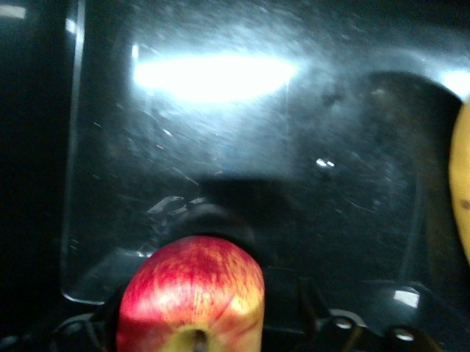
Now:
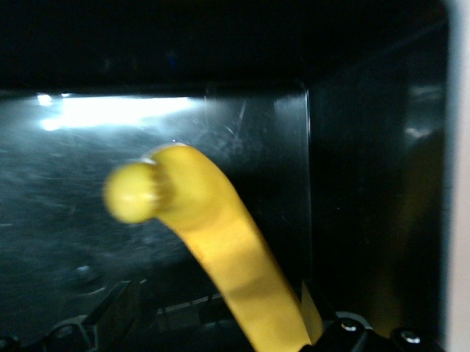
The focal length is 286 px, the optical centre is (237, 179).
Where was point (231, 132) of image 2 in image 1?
out of view
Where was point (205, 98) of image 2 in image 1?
out of view
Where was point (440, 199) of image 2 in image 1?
out of view
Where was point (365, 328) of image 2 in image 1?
on the gripper
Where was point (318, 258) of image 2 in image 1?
out of view
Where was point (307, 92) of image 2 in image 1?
out of view
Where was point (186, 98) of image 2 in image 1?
out of view
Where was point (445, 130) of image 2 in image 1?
out of view
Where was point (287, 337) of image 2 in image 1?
out of view
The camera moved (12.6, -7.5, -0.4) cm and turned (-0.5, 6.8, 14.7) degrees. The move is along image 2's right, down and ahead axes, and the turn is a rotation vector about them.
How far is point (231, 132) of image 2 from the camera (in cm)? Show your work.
In image 1: out of view, so can't triangulate
Depth by eye ≈ 18.1 cm
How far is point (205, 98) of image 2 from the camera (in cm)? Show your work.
In image 1: out of view, so can't triangulate
Depth by eye ≈ 17.4 cm
